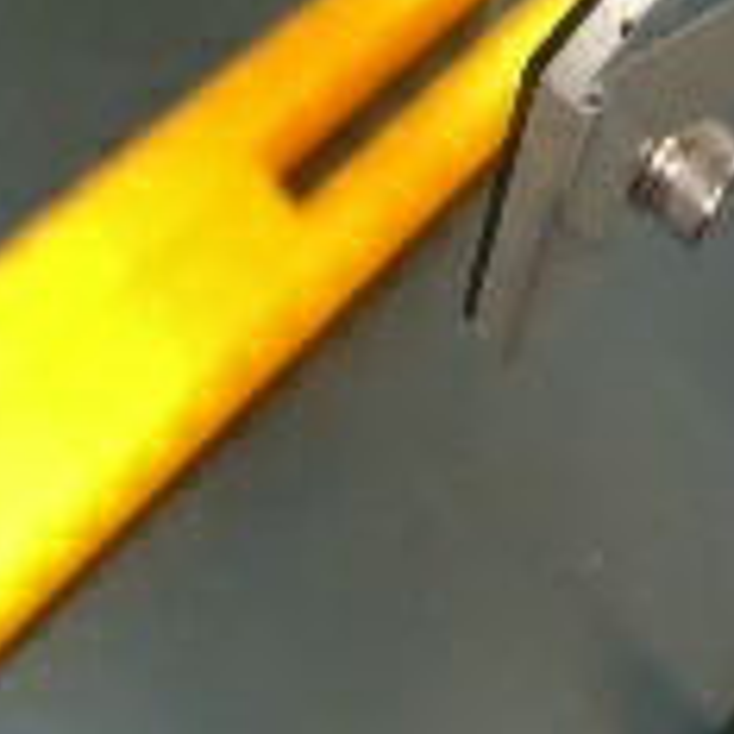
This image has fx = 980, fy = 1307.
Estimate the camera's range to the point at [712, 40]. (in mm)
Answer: 101
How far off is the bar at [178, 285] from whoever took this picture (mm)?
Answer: 158
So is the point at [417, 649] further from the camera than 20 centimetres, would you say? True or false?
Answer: False
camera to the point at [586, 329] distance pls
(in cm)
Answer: 18.7
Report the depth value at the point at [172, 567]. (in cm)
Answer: 15.6
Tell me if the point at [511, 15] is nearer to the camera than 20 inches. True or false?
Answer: True
